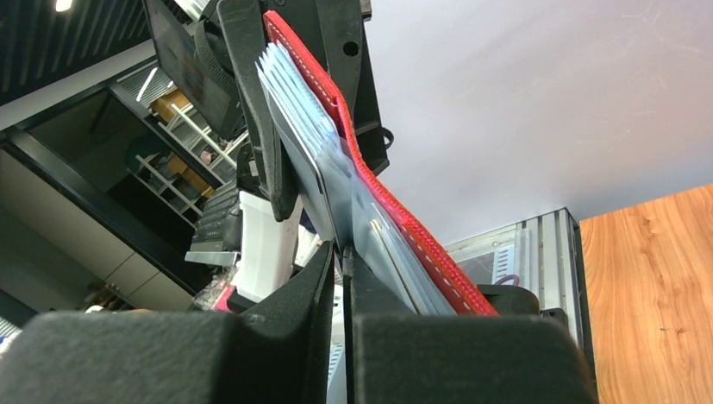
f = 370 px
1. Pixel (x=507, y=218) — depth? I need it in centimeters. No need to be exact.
Approximately 70 cm.
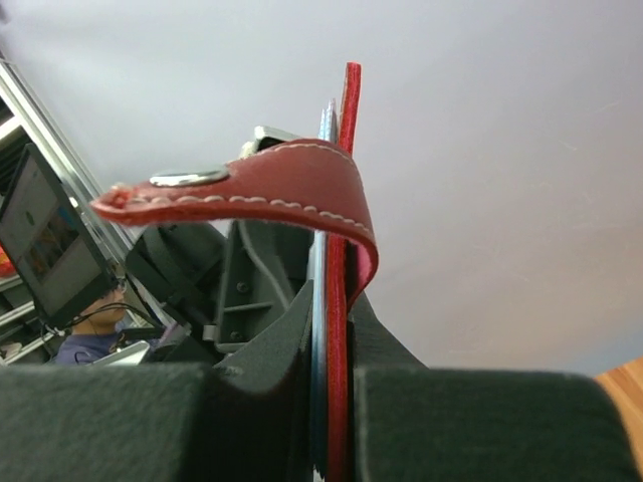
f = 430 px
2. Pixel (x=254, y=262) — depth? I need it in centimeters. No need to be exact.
Approximately 25 cm.
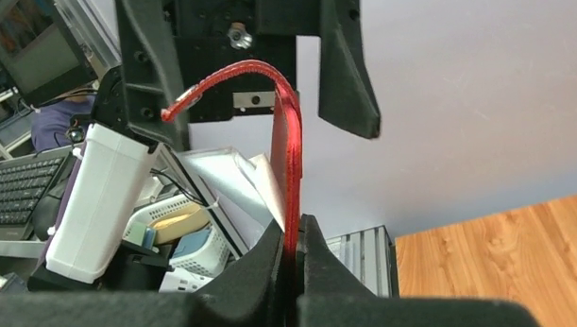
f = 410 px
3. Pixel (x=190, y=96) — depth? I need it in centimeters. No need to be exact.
Approximately 17 cm.
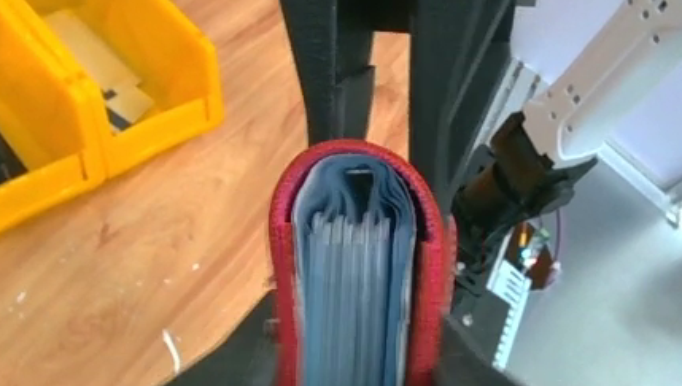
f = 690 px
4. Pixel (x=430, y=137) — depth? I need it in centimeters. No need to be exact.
Approximately 15 cm.
